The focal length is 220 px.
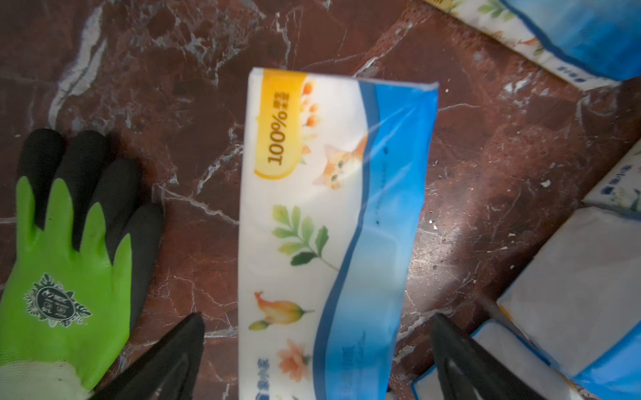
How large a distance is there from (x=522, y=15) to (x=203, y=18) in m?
0.190

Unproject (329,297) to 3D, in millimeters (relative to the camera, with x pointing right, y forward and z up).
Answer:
(4, 88, -36)

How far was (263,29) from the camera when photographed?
0.493 ft

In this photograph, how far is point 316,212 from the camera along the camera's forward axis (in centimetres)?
8.0

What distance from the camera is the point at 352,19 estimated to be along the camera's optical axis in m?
0.149

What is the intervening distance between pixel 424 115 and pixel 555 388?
0.171 m

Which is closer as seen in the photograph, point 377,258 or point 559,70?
point 377,258

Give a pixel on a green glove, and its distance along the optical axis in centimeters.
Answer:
(62,277), 16.4 centimeters

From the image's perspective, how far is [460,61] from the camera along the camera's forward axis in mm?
153

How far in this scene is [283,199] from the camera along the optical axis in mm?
78

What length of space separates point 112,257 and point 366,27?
23.2 centimetres

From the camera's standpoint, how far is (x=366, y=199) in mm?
80

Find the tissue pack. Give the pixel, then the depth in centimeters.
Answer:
[329, 225], 8.1 centimeters

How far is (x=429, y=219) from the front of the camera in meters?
0.174

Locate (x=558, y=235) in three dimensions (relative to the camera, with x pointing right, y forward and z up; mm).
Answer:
(174, 164, -25)

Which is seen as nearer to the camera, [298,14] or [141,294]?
[298,14]

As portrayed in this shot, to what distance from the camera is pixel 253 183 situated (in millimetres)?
78

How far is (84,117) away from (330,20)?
0.186 meters
